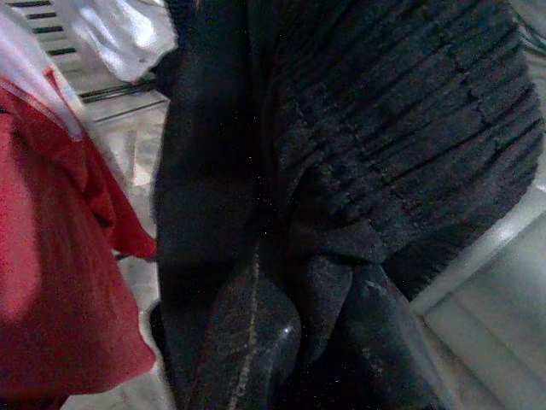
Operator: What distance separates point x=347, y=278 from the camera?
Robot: 61 mm
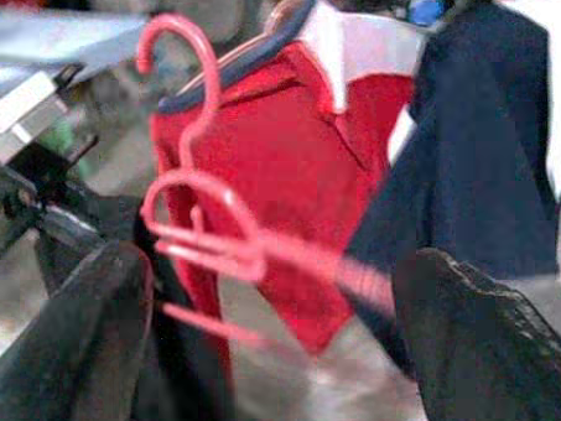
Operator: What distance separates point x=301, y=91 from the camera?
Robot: 592 mm
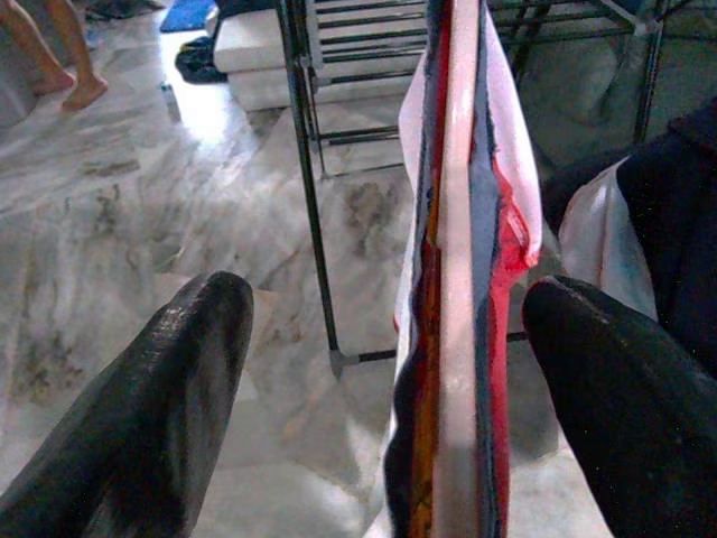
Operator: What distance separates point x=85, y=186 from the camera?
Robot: 1236 mm
